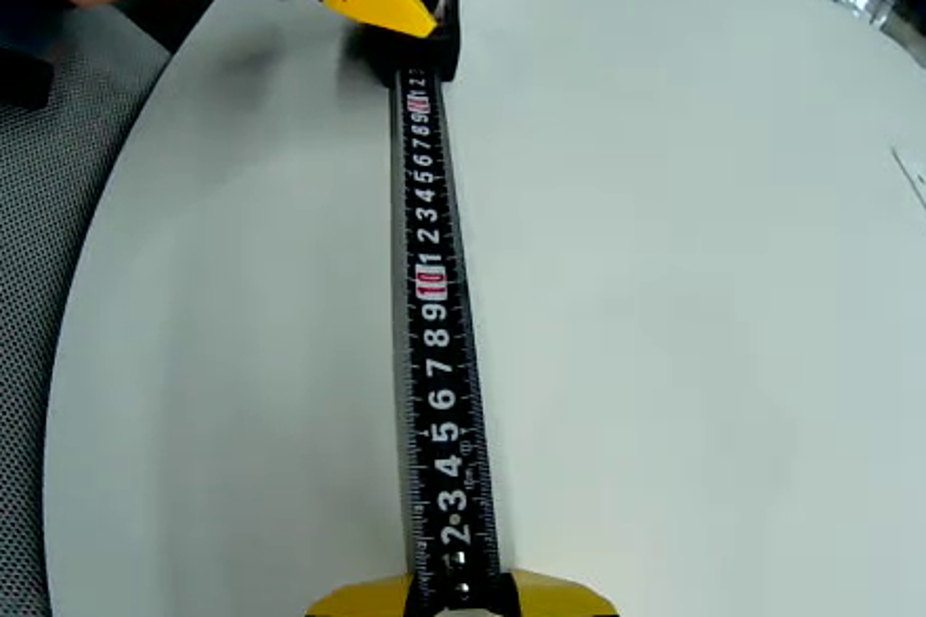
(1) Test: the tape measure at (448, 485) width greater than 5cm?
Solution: no
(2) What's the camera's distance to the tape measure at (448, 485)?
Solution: 122mm
